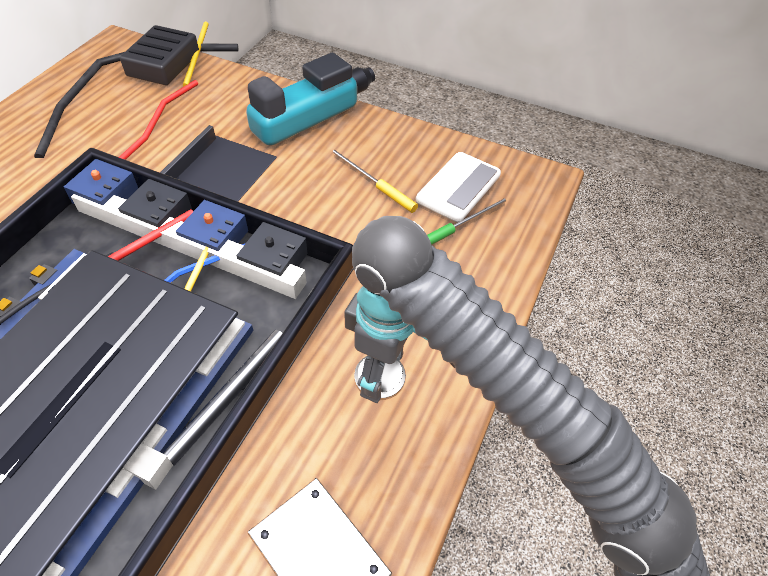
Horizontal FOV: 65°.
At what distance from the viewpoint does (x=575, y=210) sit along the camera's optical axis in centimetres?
228.7

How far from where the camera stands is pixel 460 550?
153.2cm

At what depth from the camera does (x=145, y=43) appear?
1445 mm

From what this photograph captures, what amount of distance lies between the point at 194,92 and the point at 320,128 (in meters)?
0.334

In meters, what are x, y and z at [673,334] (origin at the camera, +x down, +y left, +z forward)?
(0.152, -0.946, 1.954)

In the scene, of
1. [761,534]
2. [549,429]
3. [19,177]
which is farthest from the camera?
[761,534]

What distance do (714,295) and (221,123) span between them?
1707 millimetres

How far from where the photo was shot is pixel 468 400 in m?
0.961

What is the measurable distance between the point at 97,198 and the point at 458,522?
3.826ft

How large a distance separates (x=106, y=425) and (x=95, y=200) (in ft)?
1.613

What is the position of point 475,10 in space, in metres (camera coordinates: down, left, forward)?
(-1.154, -0.381, 2.486)

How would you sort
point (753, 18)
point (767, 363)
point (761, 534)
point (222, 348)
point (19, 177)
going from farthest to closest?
point (753, 18) > point (767, 363) > point (761, 534) > point (19, 177) > point (222, 348)

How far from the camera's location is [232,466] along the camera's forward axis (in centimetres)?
88.5

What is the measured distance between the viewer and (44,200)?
1128mm

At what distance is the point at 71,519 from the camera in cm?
76.1

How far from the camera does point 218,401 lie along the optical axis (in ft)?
3.012

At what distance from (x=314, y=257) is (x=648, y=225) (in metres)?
1.605

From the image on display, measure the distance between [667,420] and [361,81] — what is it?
130.3 cm

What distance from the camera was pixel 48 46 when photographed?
1.883m

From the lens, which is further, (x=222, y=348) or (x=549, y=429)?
(x=222, y=348)

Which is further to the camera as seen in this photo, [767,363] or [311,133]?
[767,363]

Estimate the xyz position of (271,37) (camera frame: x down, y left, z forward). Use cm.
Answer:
(-123.9, 55.7, 295.7)

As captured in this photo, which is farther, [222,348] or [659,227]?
[659,227]
